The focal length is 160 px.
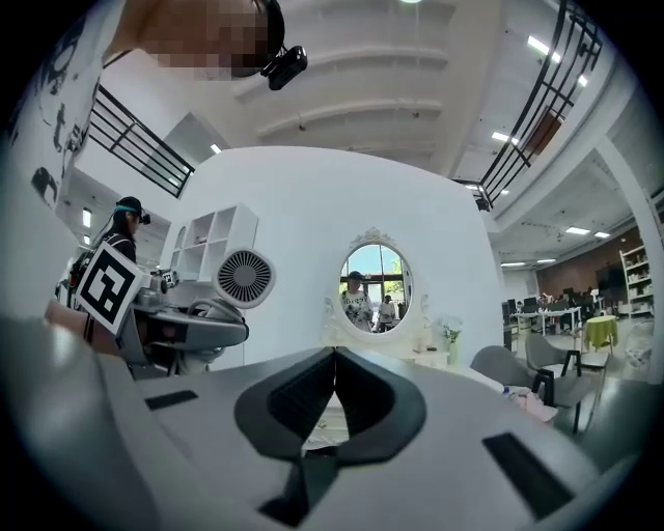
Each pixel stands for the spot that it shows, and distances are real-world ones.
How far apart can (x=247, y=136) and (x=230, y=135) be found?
608 mm

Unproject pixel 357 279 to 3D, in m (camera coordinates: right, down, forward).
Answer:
(0.152, 0.080, 1.013)

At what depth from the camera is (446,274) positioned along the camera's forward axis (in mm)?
878

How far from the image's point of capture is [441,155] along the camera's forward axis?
3.585 metres

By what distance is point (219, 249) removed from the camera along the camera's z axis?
1083 millimetres

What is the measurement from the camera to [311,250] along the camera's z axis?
112.6 centimetres

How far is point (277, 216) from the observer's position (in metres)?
1.301

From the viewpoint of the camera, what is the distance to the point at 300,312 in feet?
3.363

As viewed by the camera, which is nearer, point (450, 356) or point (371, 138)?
point (450, 356)

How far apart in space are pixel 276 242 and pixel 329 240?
1.475 feet

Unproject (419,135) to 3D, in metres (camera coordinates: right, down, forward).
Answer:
(2.454, -3.792, 3.379)

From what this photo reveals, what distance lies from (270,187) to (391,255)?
134.9 cm

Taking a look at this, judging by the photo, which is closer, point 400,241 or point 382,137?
point 400,241

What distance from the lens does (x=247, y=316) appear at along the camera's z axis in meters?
1.127

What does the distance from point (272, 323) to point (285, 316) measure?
0.127m

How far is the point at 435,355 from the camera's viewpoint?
0.654m

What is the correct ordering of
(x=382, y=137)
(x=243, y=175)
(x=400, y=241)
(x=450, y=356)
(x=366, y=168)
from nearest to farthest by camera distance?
1. (x=450, y=356)
2. (x=400, y=241)
3. (x=366, y=168)
4. (x=243, y=175)
5. (x=382, y=137)

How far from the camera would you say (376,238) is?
38.78 inches

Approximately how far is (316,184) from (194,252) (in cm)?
130.1

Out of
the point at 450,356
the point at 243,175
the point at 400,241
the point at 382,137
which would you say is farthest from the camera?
the point at 382,137

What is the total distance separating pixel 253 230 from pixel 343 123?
4.326 m

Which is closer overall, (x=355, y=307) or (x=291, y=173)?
(x=355, y=307)

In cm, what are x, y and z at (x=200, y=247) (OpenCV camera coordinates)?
(-116.4, -17.4, 112.4)
